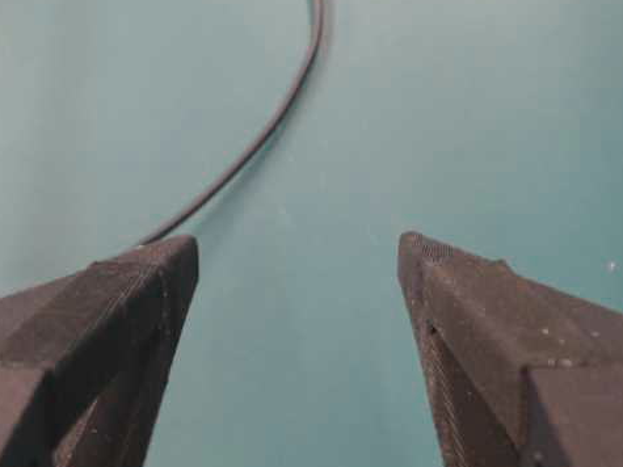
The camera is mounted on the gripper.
Please report how much more distance separates the camera from the point at (403,104) than from the point at (581,398). Answer in cm. Number only. 24.3
Distance of the point at (217,96) relative to the point at (147,172)? Answer in cm. Number only. 4.2
So how far away from us is the point at (147,172) in this picture? Answer in cm. Number only. 30.5
Does the gap between the lens and the point at (462,112) exceed 22 cm? yes
What's the spatial distance between the point at (462,112) and the point at (581,398)? Answer in cm. Number only. 25.2
Please tell me the depth of the point at (217,96) as seen from the camera. Answer in cm. Number only. 32.2
I'd like the distance from the camera to the point at (17,231). Answer in cm. Number only. 29.1
What's the length of the vector from the point at (403,104) to the point at (17,231)? Answer in cm. Number only. 14.7
